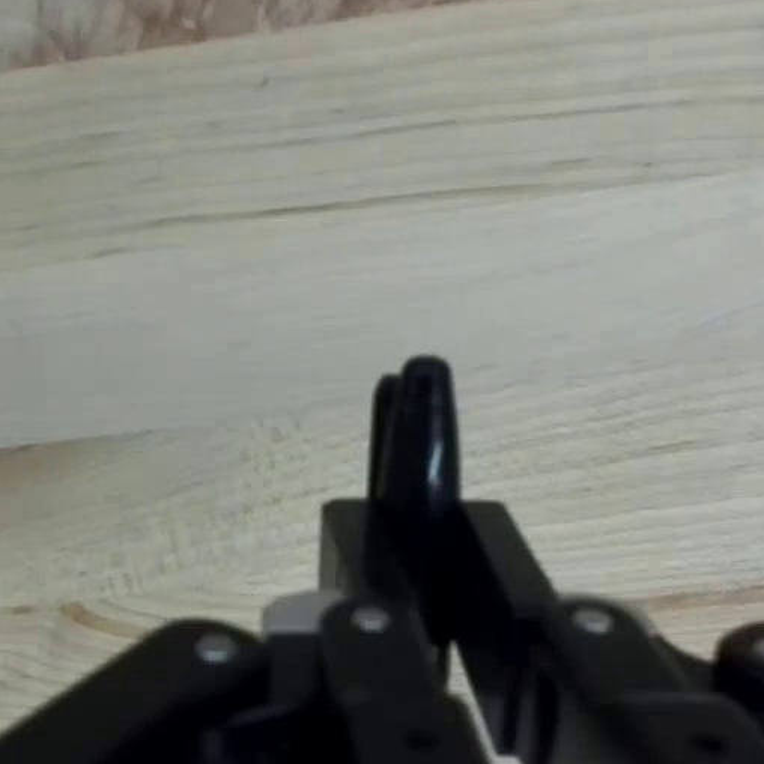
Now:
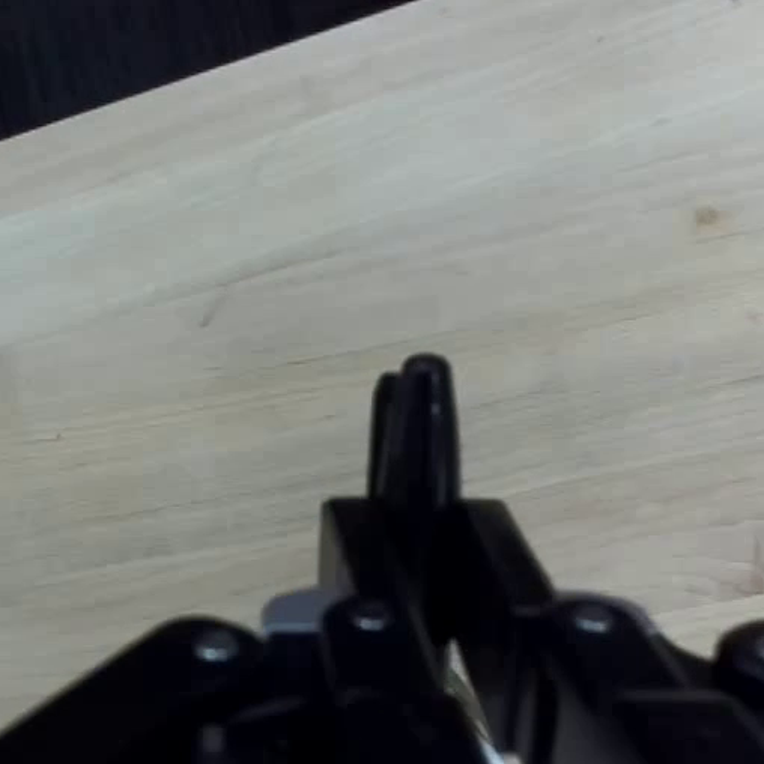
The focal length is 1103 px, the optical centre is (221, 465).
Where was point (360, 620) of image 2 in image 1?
on the gripper
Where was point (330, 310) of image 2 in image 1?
out of view
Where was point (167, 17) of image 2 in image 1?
out of view
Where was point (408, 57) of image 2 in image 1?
out of view
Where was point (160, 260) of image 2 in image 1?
out of view
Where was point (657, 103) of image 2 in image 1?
out of view
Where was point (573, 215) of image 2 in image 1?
out of view
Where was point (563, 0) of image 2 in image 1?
out of view
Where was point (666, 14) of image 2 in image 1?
out of view
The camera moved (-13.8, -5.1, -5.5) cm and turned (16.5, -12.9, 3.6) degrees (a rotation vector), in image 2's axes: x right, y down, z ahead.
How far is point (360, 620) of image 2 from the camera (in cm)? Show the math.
Match in image 1: it moves with the camera, so can't triangulate
Depth ≈ 12.7 cm
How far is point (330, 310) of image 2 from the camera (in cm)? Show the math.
Match in image 1: out of view, so can't triangulate
Depth ≈ 34.3 cm
